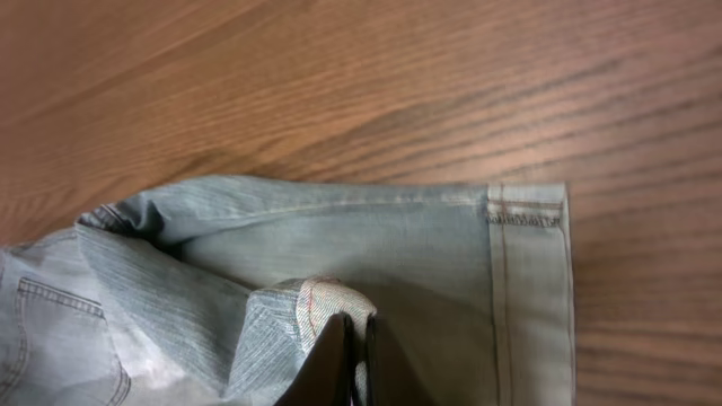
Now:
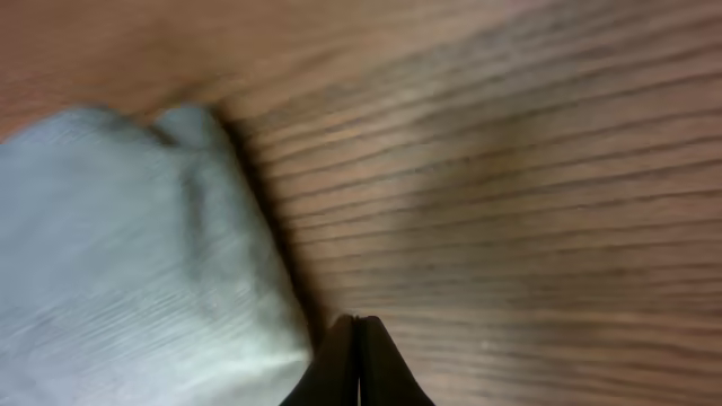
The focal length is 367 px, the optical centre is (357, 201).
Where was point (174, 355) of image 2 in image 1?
[154, 330]
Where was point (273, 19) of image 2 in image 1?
[246, 120]
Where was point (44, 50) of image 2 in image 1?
[125, 137]
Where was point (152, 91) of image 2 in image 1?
[178, 162]
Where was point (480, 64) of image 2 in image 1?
[355, 147]
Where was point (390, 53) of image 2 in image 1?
[307, 140]
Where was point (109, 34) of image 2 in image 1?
[160, 128]
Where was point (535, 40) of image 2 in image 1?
[385, 132]
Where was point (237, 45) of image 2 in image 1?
[226, 135]
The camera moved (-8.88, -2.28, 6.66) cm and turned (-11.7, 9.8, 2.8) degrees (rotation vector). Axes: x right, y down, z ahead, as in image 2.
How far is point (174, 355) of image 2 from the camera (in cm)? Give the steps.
In image 1: (154, 330)
Lens distortion: small
Without the rotation = (154, 330) rotated by (11.7, -9.8, -2.8) degrees = (83, 272)
Parallax in x = 83 - 174 = -91 px
Pixels from centre = 83 - 357 = -274 px
Depth = (focal length * move right - pixels from centre * move ahead) / parallax = (367 * (-8.88) - (-274) * 6.66) / (-91) = (-3258.96 - (-1824.84)) / (-91) = -1434.12 / (-91) = 15.8 cm
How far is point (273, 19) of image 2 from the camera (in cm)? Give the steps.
In image 1: (246, 120)
Lens distortion: small
Without the rotation = (246, 120) rotated by (11.7, -9.8, -2.8) degrees = (155, 35)
Parallax in x = 155 - 273 = -118 px
Pixels from centre = 155 - 357 = -202 px
Depth = (focal length * move right - pixels from centre * move ahead) / parallax = (367 * (-8.88) - (-202) * 6.66) / (-118) = (-3258.96 - (-1345.32)) / (-118) = -1913.64 / (-118) = 16.2 cm
